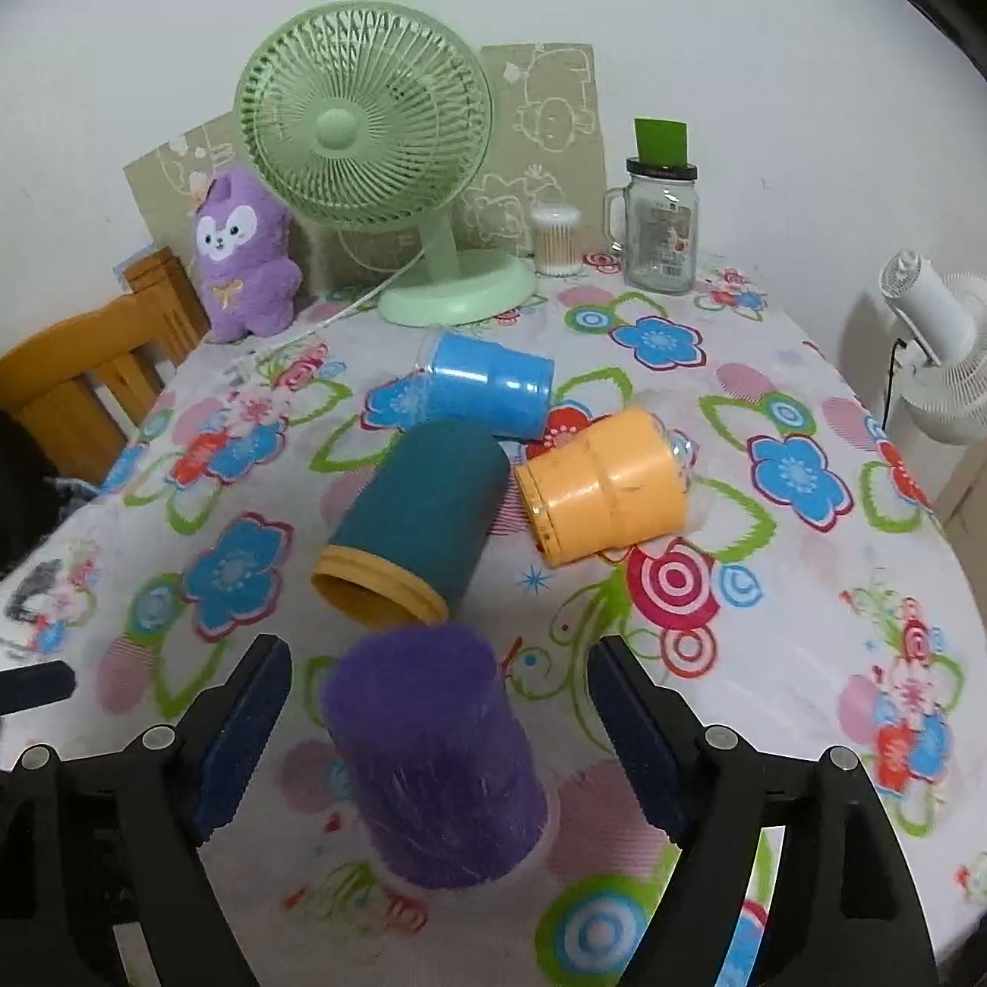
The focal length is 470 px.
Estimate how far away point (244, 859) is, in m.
0.165
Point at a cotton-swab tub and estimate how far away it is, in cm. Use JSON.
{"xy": [556, 240], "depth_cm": 42.8}
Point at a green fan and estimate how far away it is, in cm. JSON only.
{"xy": [367, 130], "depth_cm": 24.5}
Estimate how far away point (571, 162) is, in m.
0.413
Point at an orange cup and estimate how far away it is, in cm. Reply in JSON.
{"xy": [602, 483], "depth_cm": 19.9}
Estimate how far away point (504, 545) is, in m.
0.253
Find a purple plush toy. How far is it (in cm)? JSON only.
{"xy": [245, 255], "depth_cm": 43.2}
